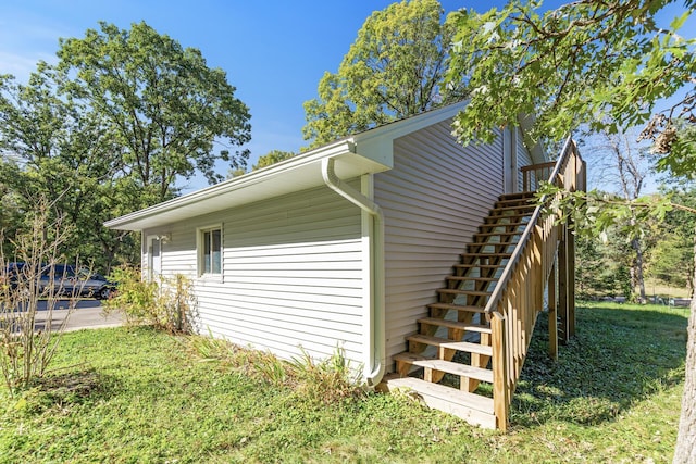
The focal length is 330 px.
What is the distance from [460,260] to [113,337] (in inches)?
284

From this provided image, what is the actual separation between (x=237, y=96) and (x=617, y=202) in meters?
20.1

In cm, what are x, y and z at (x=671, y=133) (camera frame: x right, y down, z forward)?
(218, -67, 221)

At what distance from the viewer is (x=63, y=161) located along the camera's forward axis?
17.0 meters

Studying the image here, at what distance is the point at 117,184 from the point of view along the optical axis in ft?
50.8

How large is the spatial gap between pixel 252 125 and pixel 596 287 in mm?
19948

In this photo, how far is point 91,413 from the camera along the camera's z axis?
11.4 ft

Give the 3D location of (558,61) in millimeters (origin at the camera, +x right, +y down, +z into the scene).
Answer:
(1845, -1497, 2873)

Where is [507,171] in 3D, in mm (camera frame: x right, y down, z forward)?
(3734, -1427, 7680)

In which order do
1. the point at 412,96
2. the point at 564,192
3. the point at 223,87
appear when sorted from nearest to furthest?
the point at 564,192 < the point at 412,96 < the point at 223,87

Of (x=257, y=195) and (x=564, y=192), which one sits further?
(x=257, y=195)

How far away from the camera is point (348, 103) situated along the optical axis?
555 inches

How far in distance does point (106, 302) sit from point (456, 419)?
348 inches

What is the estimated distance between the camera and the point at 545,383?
418 cm

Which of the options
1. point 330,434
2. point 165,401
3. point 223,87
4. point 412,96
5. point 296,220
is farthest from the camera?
point 223,87

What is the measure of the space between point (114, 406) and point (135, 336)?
156 inches

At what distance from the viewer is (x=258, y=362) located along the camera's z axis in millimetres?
4836

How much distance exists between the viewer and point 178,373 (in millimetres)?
4637

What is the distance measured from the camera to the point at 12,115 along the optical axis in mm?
16219

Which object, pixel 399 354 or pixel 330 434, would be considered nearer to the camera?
pixel 330 434

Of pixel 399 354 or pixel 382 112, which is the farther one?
pixel 382 112

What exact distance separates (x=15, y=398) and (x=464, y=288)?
5.99 m

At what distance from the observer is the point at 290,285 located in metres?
4.97
